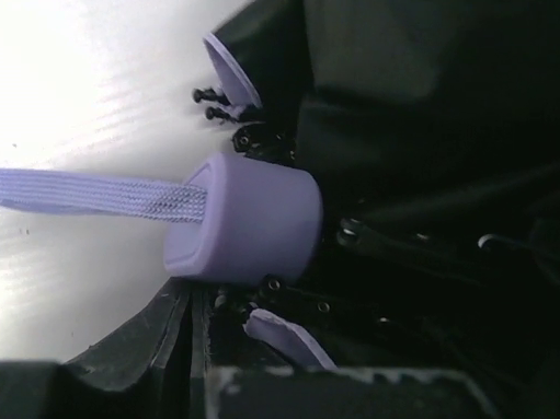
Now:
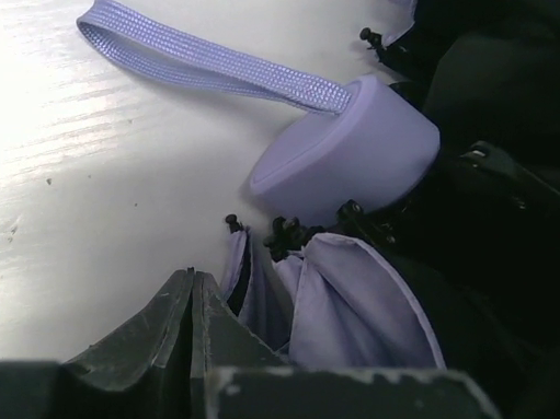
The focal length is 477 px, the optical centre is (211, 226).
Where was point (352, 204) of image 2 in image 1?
moved
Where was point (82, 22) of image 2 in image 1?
moved
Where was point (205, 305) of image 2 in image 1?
on the gripper
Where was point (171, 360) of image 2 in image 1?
on the gripper
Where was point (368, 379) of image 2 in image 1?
on the gripper
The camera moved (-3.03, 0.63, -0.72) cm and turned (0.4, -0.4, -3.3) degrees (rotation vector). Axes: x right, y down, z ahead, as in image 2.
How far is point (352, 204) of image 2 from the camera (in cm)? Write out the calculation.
In image 1: it moved, so can't triangulate
Depth by eye: about 12.7 cm
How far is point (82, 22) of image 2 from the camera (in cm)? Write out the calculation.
In image 1: it moved, so can't triangulate
Depth by eye: about 13.5 cm
